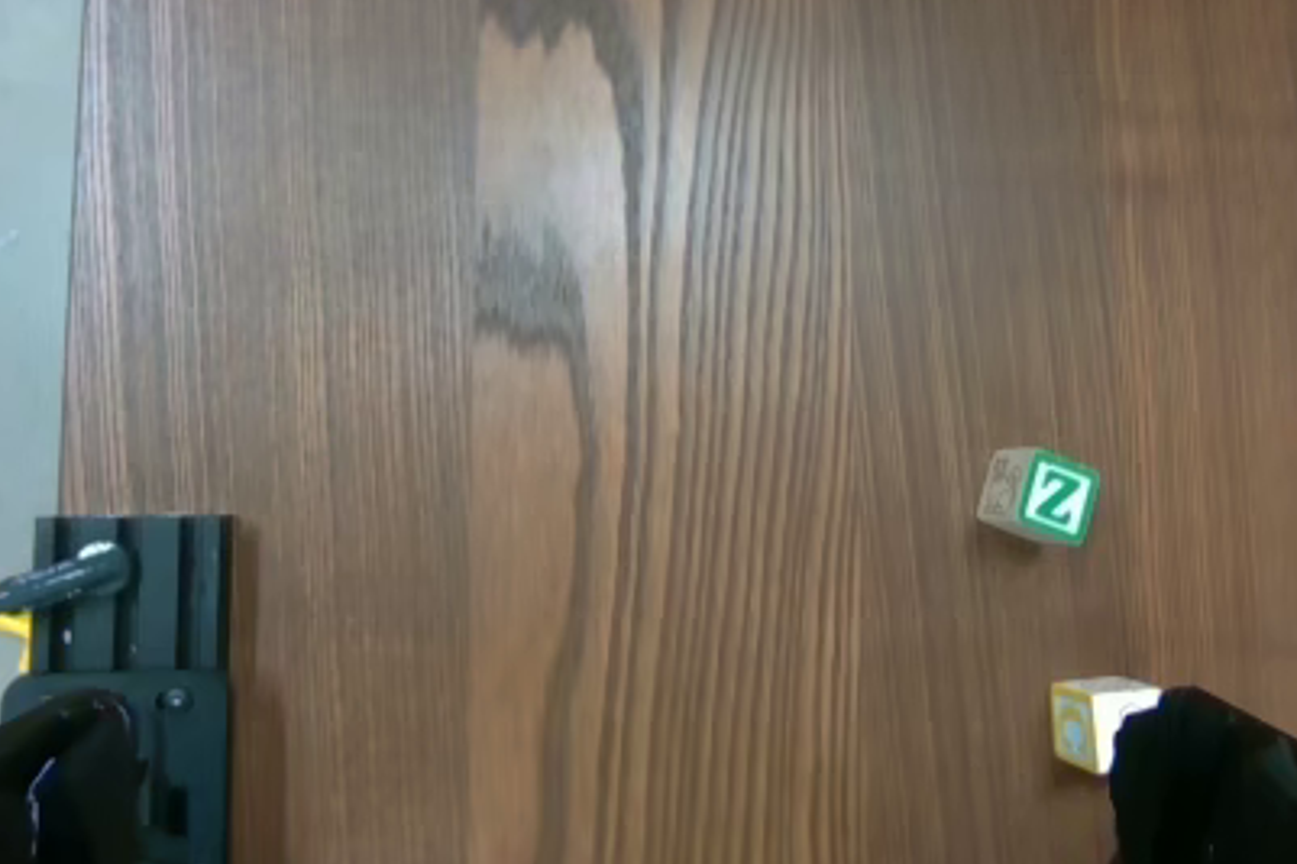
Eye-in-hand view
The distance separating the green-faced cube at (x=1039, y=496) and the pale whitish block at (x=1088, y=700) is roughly 8 centimetres.
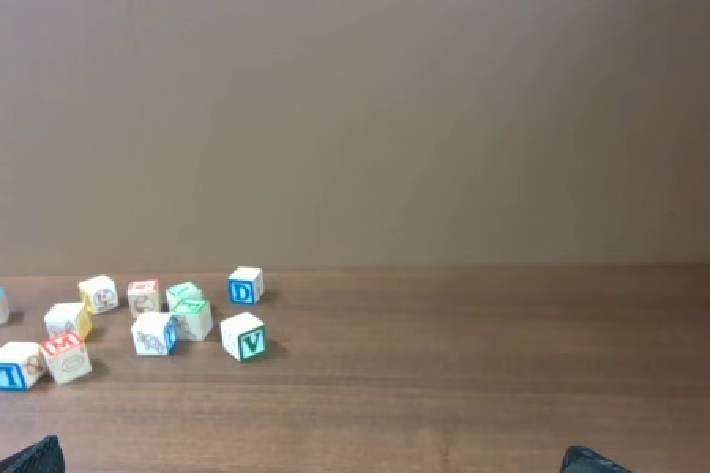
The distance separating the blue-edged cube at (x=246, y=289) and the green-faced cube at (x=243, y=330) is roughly 10 centimetres.
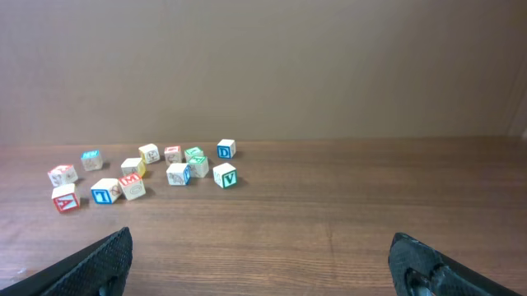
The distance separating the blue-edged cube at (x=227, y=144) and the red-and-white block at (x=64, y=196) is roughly 29 centimetres.
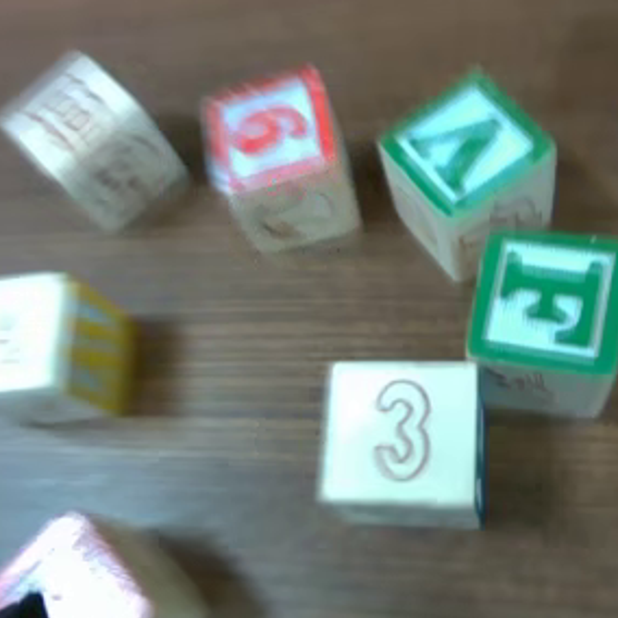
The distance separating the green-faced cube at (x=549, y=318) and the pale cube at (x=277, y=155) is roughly 8 centimetres.
